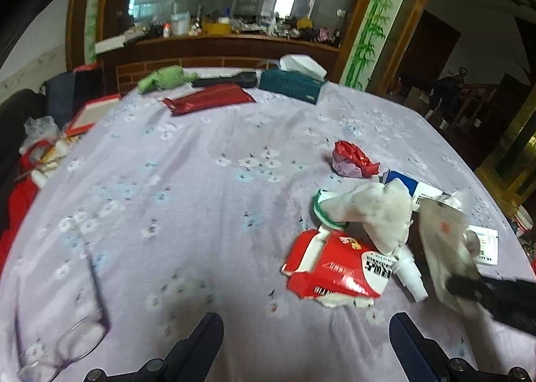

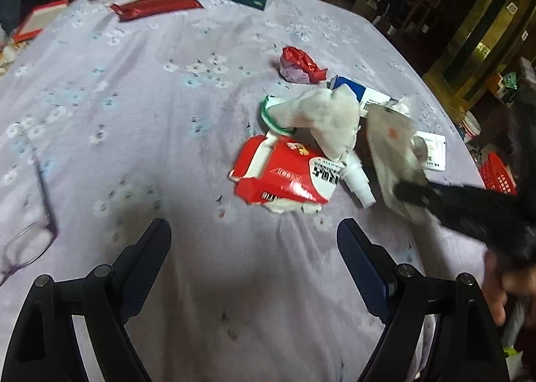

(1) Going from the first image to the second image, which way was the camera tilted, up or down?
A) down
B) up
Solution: A
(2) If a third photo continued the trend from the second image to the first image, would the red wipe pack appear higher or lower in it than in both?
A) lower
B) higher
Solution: A
